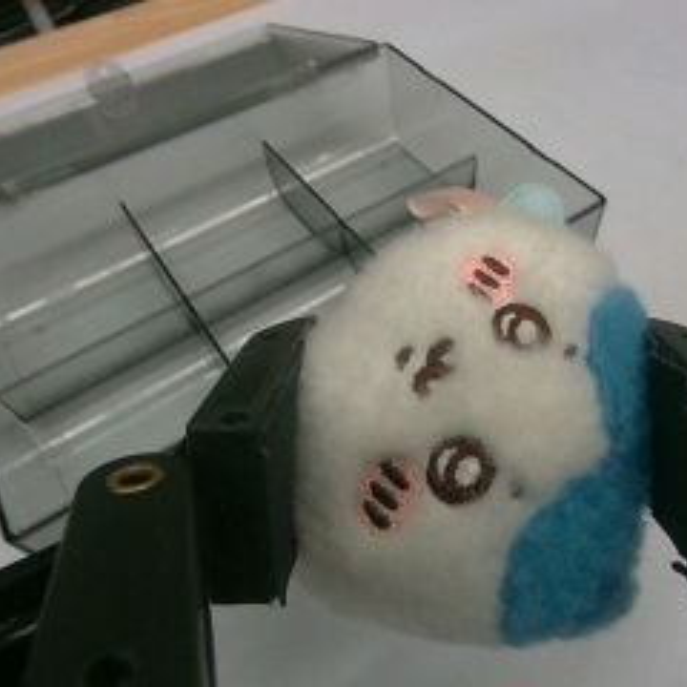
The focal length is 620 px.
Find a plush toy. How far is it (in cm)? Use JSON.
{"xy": [470, 436], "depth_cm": 7.1}
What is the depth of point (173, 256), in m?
0.240
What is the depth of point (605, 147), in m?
0.279
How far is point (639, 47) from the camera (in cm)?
32.9
